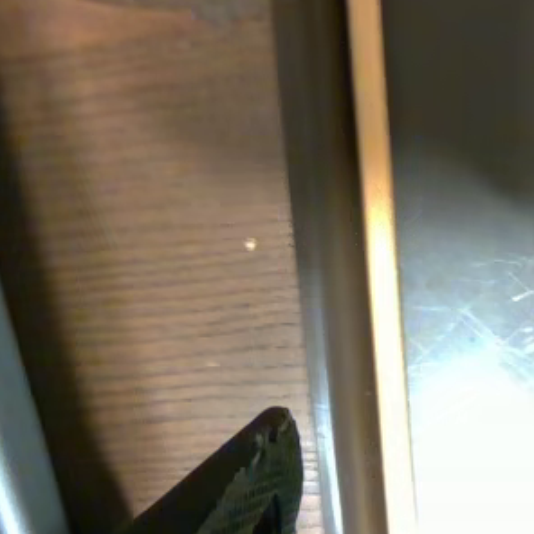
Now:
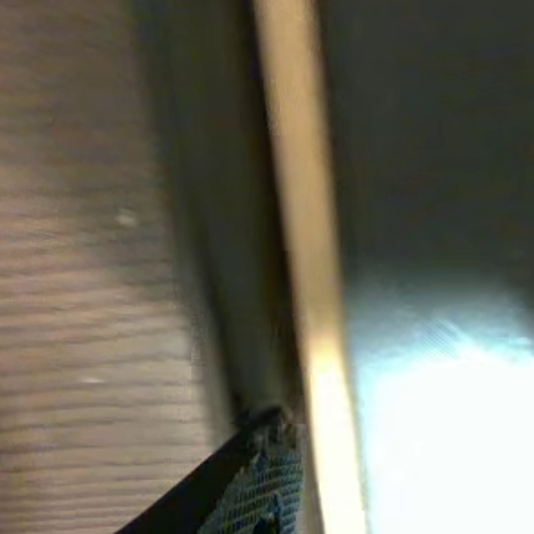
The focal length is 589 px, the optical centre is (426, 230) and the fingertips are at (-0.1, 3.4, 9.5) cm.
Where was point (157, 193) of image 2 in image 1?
[273, 227]
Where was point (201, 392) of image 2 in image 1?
[296, 374]
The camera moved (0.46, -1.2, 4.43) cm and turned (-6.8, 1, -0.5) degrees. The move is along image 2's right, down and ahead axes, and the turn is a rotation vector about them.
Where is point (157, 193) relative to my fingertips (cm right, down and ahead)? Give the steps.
Match in image 1: (273, 227)
Lens distortion: small
Without the rotation = (273, 227) rotated by (6.8, -1, 0.5) degrees = (261, 155)
Disparity in x = 261 - 157 = 104 px
Pixels from centre = 261 - 426 = -165 px
Depth = (focal length * move right - pixels from centre * move ahead) / disparity = (589 * 0.46 - (-165) * 4.43) / 104 = (270.94 - (-730.95)) / 104 = 1001.89 / 104 = 9.6 cm
Right of the camera = (x - centre x) * depth / focal length = (157 - 426) * 9.6 / 589 = -4.4 cm
Down from the camera = (y - centre y) * depth / focal length = (193 - 230) * 9.6 / 589 = -0.6 cm
Offset = (right, down, depth) - fingertips = (-4.4, -0.6, 9.6) - (-0.1, 3.4, 9.5) = (-4.3, -4.0, 0.1) cm
Would closing now pinch that exact spot? no
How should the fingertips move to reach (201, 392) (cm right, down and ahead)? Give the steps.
Match in image 1: (296, 374)
Lens distortion: small
Without the rotation = (296, 374) rotated by (6.8, -1, 0.5) degrees = (287, 301)
Disparity in y = 301 - 392 = -91 px
Pixels from centre = 301 - 230 = 71 px
Depth = (focal length * move down - pixels from centre * move ahead) / disparity = (589 * (-1.2) - 71 * 4.43) / (-91) = (-706.8 - 314.53) / (-91) = -1021.33 / (-91) = 11.2 cm
Right of the camera = (x - centre x) * depth / focal length = (201 - 426) * 11.2 / 589 = -4.3 cm
Down from the camera = (y - centre y) * depth / focal length = (392 - 230) * 11.2 / 589 = 3.1 cm
Offset = (right, down, depth) - fingertips = (-4.3, 3.1, 11.2) - (-0.1, 3.4, 9.5) = (-4.2, -0.3, 1.7) cm
Would closing now pinch that exact spot? no
